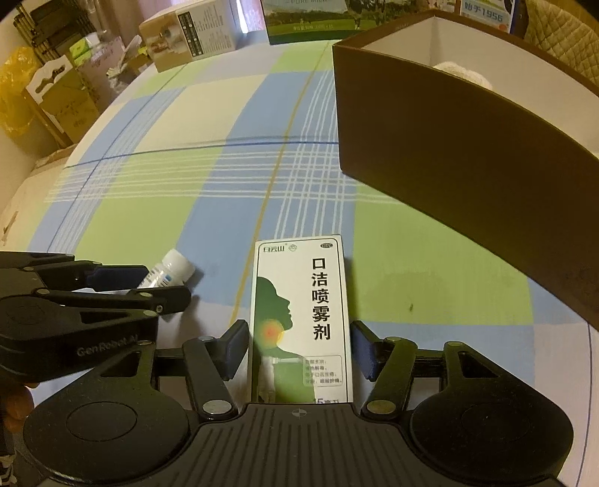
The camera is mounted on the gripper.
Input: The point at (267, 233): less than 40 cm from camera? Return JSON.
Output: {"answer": true}
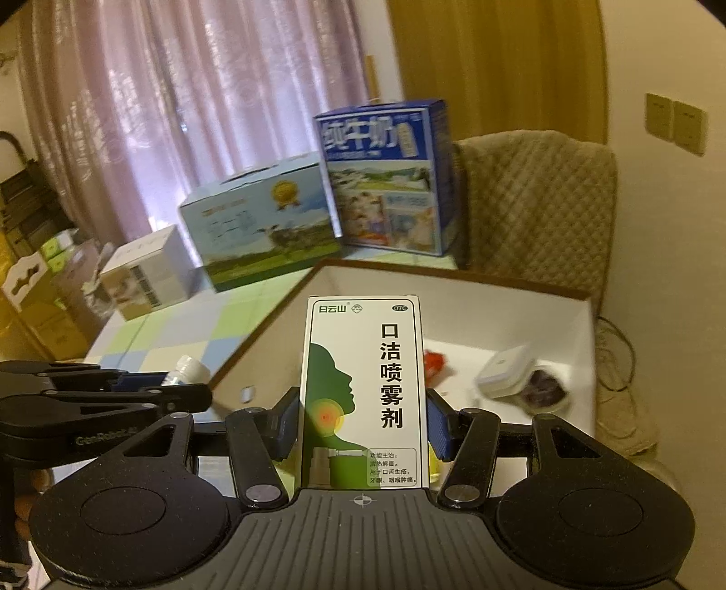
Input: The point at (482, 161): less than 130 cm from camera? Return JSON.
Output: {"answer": true}
